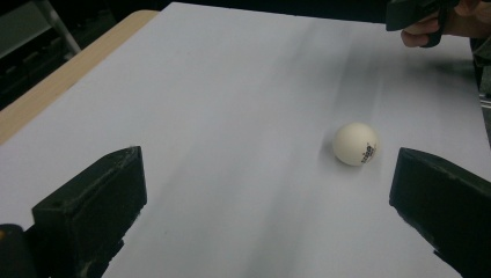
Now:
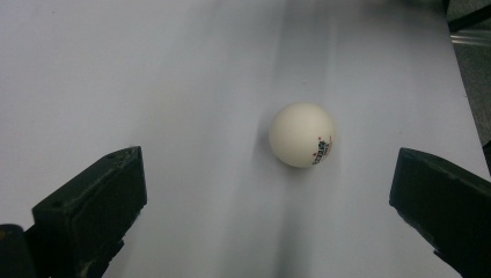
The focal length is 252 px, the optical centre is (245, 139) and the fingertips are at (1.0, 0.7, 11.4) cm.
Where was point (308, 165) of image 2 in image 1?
[358, 163]
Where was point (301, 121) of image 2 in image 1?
[355, 131]
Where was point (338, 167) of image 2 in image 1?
[380, 170]
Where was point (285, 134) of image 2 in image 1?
[343, 140]
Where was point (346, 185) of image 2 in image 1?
[384, 183]
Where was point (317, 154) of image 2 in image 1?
[365, 154]
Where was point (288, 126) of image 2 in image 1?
[346, 135]
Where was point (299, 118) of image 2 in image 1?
[353, 130]
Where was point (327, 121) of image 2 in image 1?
[373, 134]
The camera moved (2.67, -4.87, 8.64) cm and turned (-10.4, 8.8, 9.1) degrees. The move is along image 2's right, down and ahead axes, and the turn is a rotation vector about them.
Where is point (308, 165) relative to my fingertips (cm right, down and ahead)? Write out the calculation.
Match in image 1: (358, 163)
Lens distortion: small
With the camera's turn undone = (358, 163) rotated by (10.4, -8.8, -9.1) degrees = (313, 103)
Disparity in y = 103 - 165 = -62 px
Pixels from centre = 103 - 139 = -36 px
Depth = (focal length * move down - pixels from centre * move ahead) / disparity = (252 * (-4.87) - (-36) * 8.64) / (-62) = (-1227.24 - (-311.04)) / (-62) = -916.2 / (-62) = 14.8 cm
Right of the camera = (x - centre x) * depth / focal length = (308 - 245) * 14.8 / 252 = 3.7 cm
Down from the camera = (y - centre y) * depth / focal length = (165 - 139) * 14.8 / 252 = 1.5 cm
From the fingertips = (right, down, depth) - fingertips = (3.7, 1.5, 14.8) - (1.0, 0.7, 11.4) = (2.7, 0.8, 3.4) cm
Would the fingertips close on that exact spot? no
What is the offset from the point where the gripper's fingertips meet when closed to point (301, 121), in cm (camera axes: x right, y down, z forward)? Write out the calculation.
Match in image 1: (355, 131)
Lens distortion: small
With the camera's turn undone = (355, 131) rotated by (10.4, -8.8, -9.1) degrees = (308, 72)
Disparity in y = 72 - 121 = -49 px
Pixels from centre = 72 - 139 = -67 px
Depth = (focal length * move down - pixels from centre * move ahead) / disparity = (252 * (-4.87) - (-67) * 8.64) / (-49) = (-1227.24 - (-578.88)) / (-49) = -648.36 / (-49) = 13.2 cm
Right of the camera = (x - centre x) * depth / focal length = (301 - 245) * 13.2 / 252 = 2.9 cm
Down from the camera = (y - centre y) * depth / focal length = (121 - 139) * 13.2 / 252 = -0.9 cm
From the fingertips = (right, down, depth) - fingertips = (2.9, -0.9, 13.2) - (1.0, 0.7, 11.4) = (1.9, -1.6, 1.8) cm
Would the fingertips close on that exact spot? no
